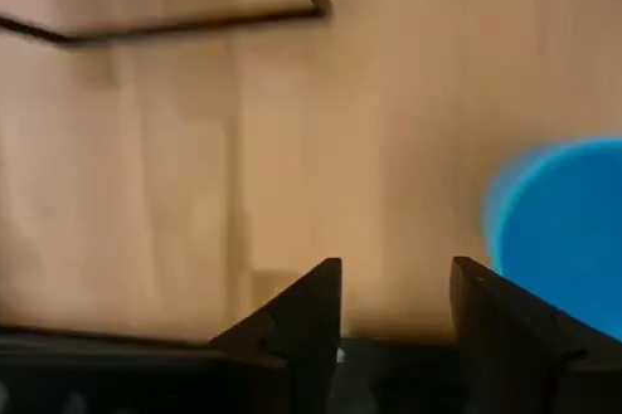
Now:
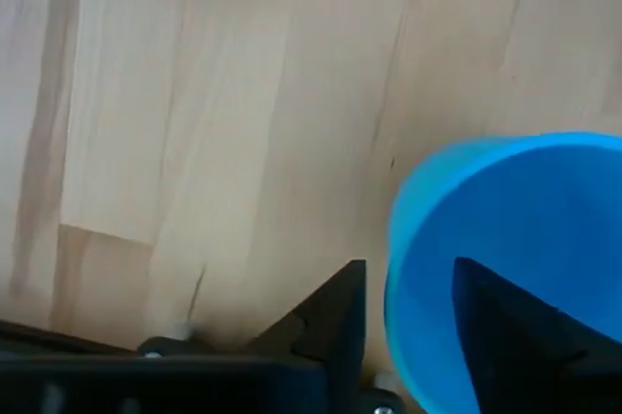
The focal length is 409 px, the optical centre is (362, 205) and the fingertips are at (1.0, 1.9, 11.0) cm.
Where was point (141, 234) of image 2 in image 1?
[307, 267]
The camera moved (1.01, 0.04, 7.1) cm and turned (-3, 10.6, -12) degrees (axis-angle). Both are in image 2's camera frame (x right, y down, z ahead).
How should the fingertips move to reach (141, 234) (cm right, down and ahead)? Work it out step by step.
In image 1: (307, 267)
Lens distortion: small
Corrected for the turn = (307, 267) rotated by (3, -10.6, 12) degrees = (218, 226)
Parallax in x = 218 - 141 = 77 px
Pixels from centre = 218 - 362 = -144 px
Depth = (focal length · move right - pixels from centre · move ahead) / parallax = (409 · 1.01 - (-144) · 7.1) / 77 = (413.09 - (-1022.4)) / 77 = 1435.49 / 77 = 18.6 cm
Right of the camera = (x - centre x) · depth / focal length = (141 - 362) · 18.6 / 409 = -10.1 cm
Down from the camera = (y - centre y) · depth / focal length = (234 - 205) · 18.6 / 409 = 1.3 cm
Offset = (right, down, depth) - fingertips = (-10.1, 1.3, 18.6) - (1.0, 1.9, 11.0) = (-11.1, -0.6, 7.6) cm
Is that point where the fingertips would close? no
